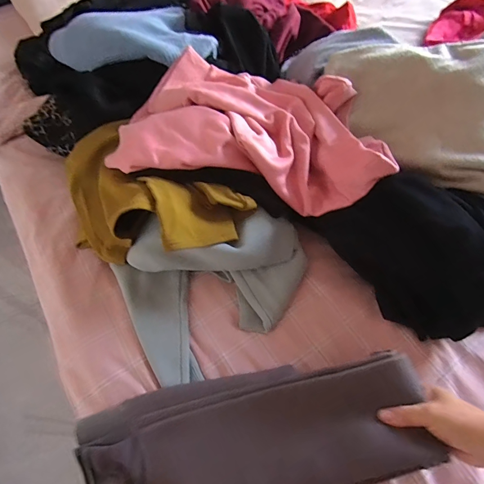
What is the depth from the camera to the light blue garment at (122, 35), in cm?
71.2
